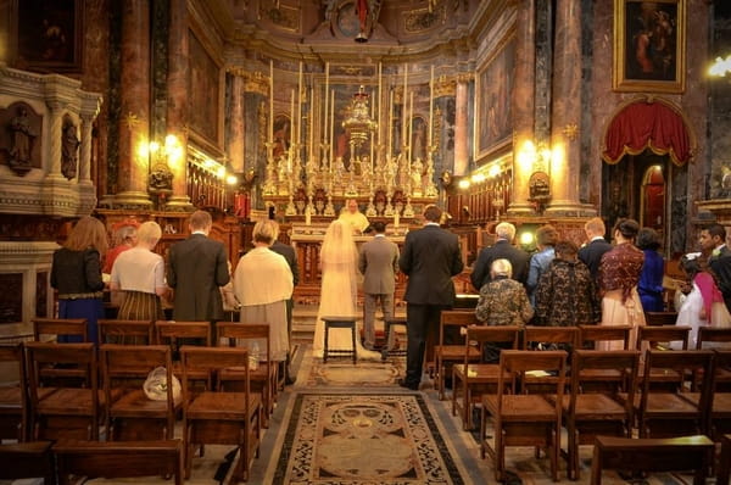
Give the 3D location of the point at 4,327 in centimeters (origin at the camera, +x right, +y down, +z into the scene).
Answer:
(-404, 95, 671)

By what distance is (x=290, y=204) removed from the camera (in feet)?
53.1

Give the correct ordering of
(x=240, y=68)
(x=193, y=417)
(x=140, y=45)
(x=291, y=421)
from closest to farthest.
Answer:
(x=193, y=417)
(x=291, y=421)
(x=140, y=45)
(x=240, y=68)

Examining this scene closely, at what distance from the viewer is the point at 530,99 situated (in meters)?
14.2

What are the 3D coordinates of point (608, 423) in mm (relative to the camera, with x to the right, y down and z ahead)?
(1807, 1345, 4465)

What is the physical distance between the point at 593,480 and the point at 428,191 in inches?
563

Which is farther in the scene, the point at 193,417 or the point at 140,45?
the point at 140,45

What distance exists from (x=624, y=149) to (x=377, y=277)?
8.09 meters

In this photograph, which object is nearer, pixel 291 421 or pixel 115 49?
pixel 291 421

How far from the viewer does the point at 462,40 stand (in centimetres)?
2122

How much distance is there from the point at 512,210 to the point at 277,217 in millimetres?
6346

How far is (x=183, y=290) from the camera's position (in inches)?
234

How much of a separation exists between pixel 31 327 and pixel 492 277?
5.29 m

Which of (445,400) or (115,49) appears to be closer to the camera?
(445,400)

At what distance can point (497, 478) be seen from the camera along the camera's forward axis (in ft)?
14.6

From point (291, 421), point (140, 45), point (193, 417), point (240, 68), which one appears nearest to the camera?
point (193, 417)

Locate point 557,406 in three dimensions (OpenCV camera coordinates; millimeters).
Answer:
(1366, 1167, 4277)

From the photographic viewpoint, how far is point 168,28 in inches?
571

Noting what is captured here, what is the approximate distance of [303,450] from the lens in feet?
16.6

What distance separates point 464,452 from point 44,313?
518cm

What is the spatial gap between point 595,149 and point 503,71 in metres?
4.66

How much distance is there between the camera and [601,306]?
6.01 m

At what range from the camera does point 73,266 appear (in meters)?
5.85
